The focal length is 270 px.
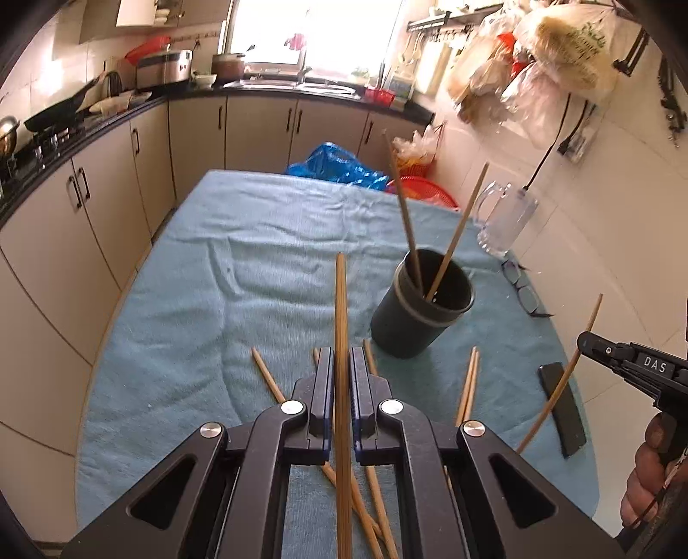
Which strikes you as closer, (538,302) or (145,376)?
(145,376)

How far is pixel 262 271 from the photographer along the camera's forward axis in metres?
0.328

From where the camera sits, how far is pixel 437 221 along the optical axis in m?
0.530

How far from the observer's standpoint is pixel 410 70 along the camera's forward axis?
48.33 inches

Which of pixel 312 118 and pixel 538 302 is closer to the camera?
pixel 538 302

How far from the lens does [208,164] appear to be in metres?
1.263

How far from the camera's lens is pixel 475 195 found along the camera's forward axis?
0.247 metres

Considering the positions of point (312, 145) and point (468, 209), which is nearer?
point (468, 209)

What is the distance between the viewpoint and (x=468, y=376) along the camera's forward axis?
0.289 metres

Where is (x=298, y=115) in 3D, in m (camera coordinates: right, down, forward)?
(-0.222, -0.868, 1.125)

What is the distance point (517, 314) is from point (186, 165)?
1673 millimetres

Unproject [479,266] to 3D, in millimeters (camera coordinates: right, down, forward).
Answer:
(261, -38, 455)

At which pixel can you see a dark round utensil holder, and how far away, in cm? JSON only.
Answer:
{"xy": [413, 331], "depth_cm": 25.1}

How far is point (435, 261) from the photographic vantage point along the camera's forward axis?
270 mm

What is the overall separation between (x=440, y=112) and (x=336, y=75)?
33.15 inches

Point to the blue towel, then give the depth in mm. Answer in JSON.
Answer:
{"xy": [194, 301], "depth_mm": 273}

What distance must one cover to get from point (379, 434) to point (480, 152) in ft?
3.462

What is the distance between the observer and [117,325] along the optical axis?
219 millimetres

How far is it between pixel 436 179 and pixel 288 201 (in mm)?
953
